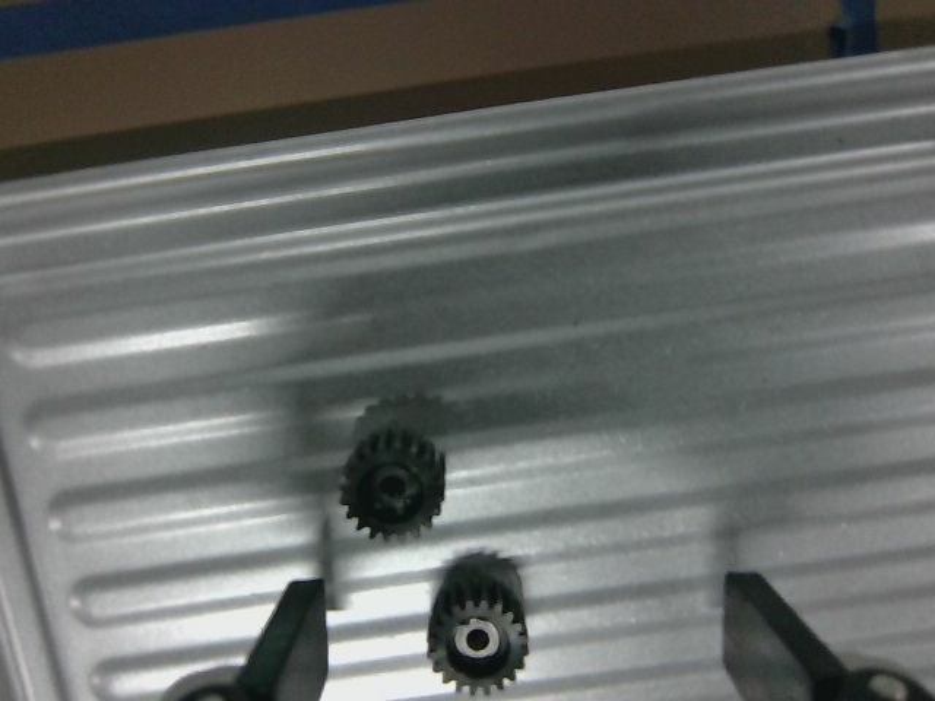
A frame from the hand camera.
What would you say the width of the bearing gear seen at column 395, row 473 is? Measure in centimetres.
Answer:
2.0 centimetres wide.
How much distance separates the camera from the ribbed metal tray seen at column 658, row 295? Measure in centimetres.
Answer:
About 14.2 centimetres.
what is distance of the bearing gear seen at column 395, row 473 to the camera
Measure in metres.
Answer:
The bearing gear seen at column 395, row 473 sits about 0.137 metres away.
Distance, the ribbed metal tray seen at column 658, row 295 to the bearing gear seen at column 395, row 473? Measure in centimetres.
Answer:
approx 6.6 centimetres
